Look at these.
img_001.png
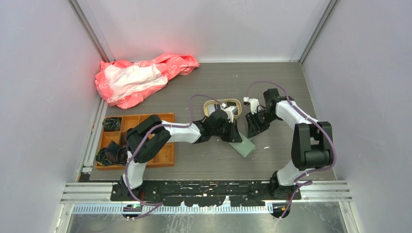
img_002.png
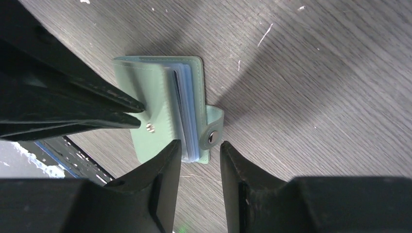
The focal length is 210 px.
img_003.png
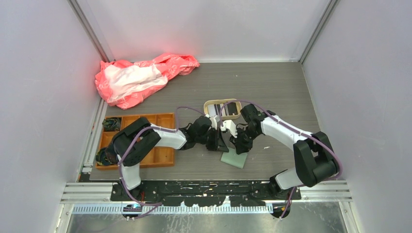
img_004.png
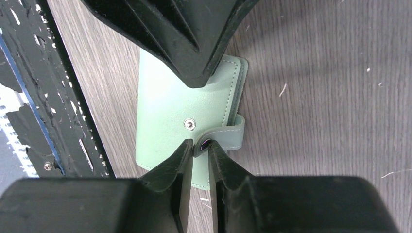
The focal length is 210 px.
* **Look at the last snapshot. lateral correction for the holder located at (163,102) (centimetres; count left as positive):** 2.7
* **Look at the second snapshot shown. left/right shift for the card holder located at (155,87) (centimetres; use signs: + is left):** 2.9
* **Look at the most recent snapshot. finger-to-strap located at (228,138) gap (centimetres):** 2.1
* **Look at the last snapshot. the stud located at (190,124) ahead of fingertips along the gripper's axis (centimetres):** 1.2
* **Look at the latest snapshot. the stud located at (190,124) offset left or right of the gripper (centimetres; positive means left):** 0.6
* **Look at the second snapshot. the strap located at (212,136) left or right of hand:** right
